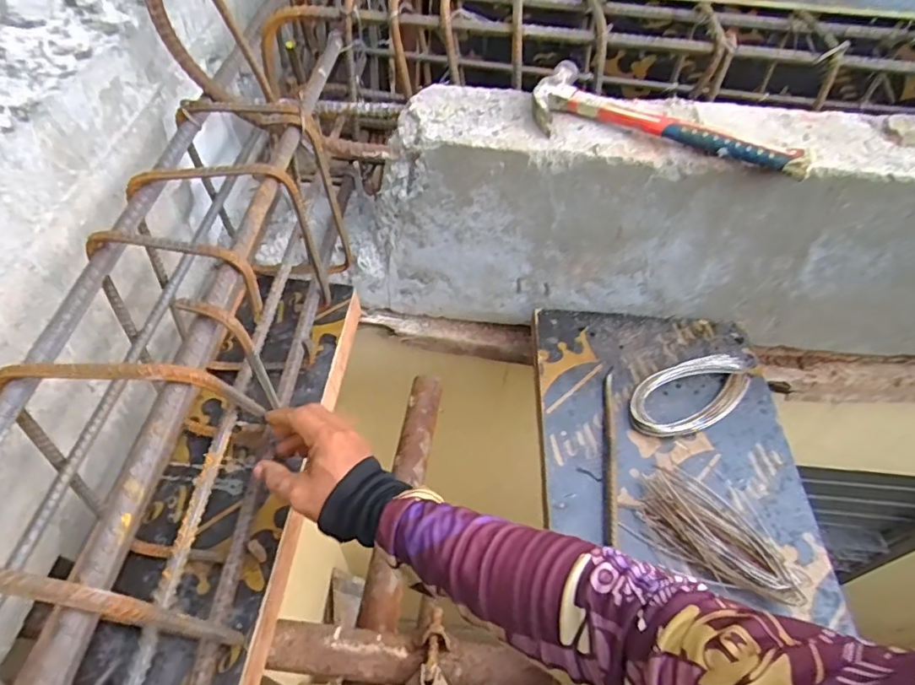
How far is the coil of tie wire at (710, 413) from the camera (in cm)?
69.4
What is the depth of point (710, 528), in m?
0.565
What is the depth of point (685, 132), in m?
0.632
